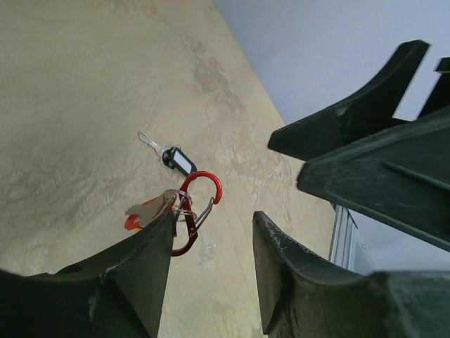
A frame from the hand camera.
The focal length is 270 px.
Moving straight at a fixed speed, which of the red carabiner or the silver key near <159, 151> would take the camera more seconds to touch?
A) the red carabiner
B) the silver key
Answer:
B
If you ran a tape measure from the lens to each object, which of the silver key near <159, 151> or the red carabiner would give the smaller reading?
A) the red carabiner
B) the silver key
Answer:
A
